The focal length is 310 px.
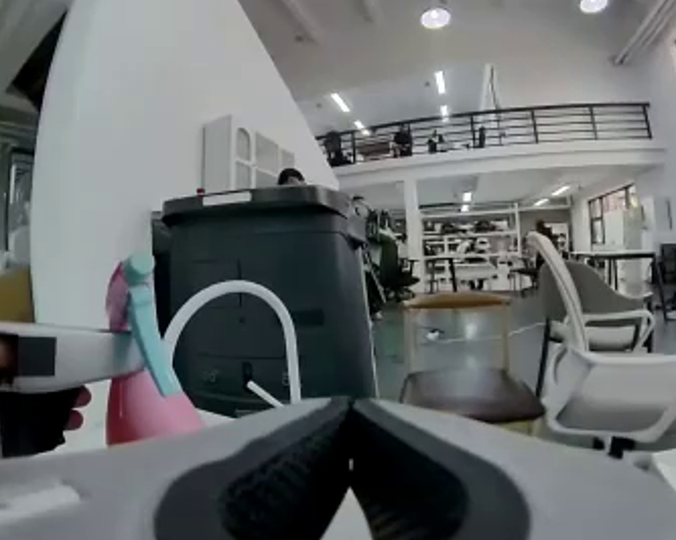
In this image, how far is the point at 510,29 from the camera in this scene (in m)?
4.294

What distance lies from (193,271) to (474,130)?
6.009m

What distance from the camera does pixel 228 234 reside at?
773mm

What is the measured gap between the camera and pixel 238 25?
2.317m

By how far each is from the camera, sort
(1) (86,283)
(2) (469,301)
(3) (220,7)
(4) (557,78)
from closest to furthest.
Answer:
(1) (86,283) < (2) (469,301) < (3) (220,7) < (4) (557,78)

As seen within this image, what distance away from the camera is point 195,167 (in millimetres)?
2001

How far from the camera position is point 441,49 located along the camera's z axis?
484.8 centimetres

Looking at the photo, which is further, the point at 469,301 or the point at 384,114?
the point at 384,114

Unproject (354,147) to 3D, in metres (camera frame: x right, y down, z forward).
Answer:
(0.330, -2.538, 6.006)

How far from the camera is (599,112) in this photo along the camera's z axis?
417.0cm

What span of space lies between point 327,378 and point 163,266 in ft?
1.860

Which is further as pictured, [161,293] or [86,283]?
[161,293]

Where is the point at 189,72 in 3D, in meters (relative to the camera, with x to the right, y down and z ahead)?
(-1.066, -1.392, 1.808)

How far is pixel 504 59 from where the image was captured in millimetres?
4549

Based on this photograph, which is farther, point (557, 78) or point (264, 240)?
point (557, 78)

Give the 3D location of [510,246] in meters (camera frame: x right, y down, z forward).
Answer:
(3.223, -0.410, 5.239)

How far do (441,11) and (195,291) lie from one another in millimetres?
5727

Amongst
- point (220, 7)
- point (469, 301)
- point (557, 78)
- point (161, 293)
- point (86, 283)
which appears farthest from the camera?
point (557, 78)

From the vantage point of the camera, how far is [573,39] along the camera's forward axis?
3953 millimetres

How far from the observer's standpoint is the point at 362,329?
0.859 m

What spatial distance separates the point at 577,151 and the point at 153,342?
649.1 centimetres

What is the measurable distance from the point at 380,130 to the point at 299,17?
280.2cm

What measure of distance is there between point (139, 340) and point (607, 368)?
2.946ft
